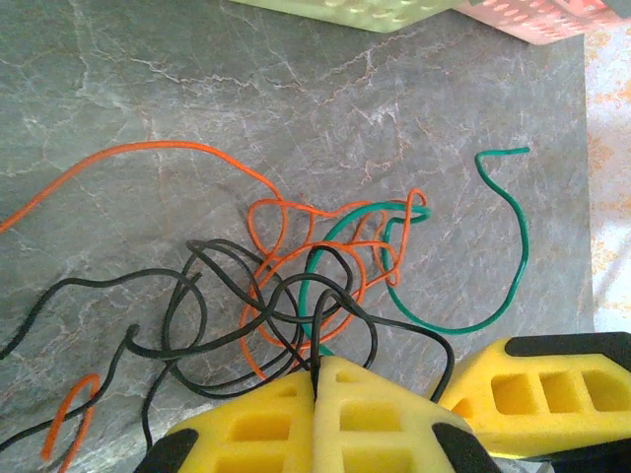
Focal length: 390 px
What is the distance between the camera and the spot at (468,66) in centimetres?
It's 26.6 cm away.
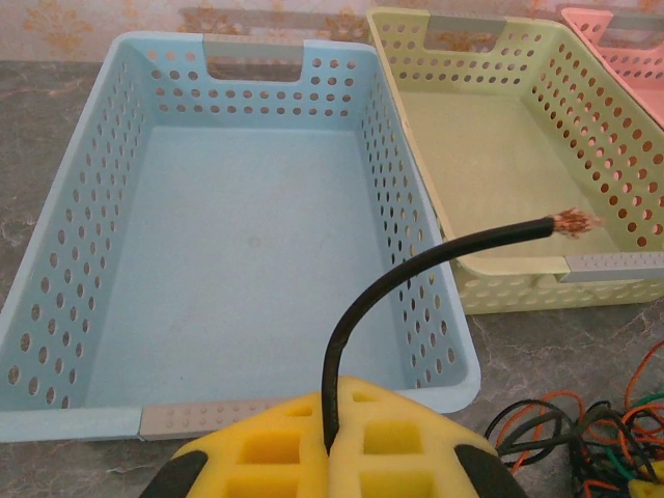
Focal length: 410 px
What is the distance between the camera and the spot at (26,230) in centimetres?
It's 29.6 cm away.
